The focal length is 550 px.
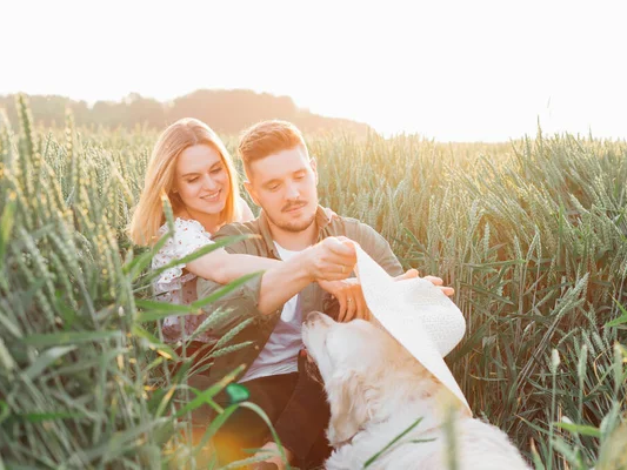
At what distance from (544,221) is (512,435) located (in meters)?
1.01

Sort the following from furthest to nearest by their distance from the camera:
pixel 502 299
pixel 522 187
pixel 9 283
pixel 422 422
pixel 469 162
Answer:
pixel 469 162, pixel 522 187, pixel 502 299, pixel 422 422, pixel 9 283

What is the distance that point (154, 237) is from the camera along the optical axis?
250cm

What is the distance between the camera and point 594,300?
8.43 ft

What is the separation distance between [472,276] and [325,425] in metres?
0.99

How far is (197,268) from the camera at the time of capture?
250 cm

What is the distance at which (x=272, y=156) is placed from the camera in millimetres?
2702

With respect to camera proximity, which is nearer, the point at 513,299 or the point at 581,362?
the point at 581,362

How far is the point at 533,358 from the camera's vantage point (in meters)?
2.45

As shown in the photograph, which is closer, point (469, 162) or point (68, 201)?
point (68, 201)

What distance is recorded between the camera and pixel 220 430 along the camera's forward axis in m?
2.30

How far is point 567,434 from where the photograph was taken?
2255 mm

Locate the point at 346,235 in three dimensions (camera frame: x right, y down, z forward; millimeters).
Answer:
(169, 3, 2837)

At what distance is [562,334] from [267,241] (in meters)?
1.41

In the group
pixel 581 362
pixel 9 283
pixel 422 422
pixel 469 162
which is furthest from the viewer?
pixel 469 162

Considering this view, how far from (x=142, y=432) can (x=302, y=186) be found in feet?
5.94

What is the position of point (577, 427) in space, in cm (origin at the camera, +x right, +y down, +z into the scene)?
(53, 39, 112)

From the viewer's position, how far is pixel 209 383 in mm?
2261

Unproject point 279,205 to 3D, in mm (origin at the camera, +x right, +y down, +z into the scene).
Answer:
(-167, -147, 2691)

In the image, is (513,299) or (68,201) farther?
(513,299)

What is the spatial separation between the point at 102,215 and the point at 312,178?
5.71 feet

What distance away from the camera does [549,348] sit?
2526 mm

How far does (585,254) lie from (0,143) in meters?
2.36
